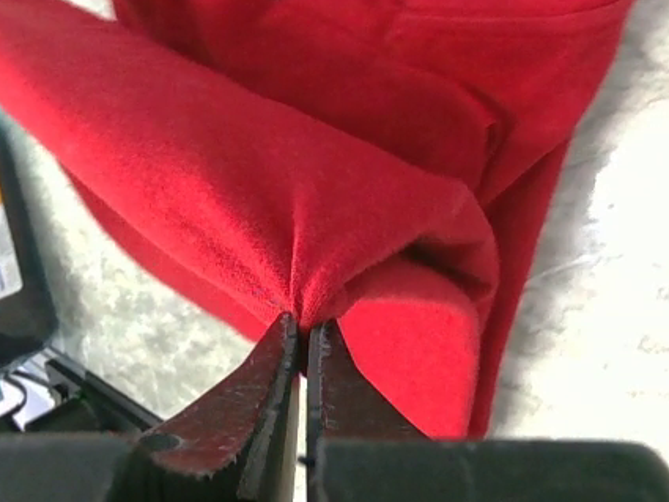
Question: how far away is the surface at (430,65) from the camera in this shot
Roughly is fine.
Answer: It's about 0.22 meters away.

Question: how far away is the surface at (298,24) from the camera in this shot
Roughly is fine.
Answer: It's about 0.26 meters away.

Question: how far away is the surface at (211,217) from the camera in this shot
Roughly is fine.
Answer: It's about 0.15 meters away.

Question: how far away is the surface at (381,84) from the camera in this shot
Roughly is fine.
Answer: It's about 0.24 meters away.

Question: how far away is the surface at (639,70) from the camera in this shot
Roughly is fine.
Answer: It's about 0.19 meters away.

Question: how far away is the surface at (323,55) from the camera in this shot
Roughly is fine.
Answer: It's about 0.25 meters away.

